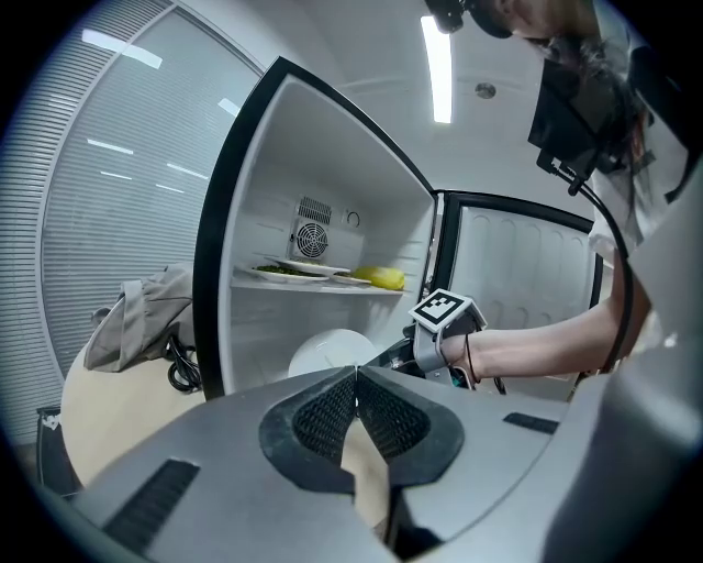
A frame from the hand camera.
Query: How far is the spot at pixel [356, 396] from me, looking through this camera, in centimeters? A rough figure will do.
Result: 10 cm.
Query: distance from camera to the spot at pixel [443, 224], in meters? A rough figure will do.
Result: 0.33 m.
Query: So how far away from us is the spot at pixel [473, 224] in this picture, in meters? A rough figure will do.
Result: 0.31 m.
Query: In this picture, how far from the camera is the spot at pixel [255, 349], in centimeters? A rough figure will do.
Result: 33 cm.
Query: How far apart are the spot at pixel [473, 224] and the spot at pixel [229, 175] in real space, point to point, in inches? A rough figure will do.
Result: 16 in.
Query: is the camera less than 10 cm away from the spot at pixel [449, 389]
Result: Yes.
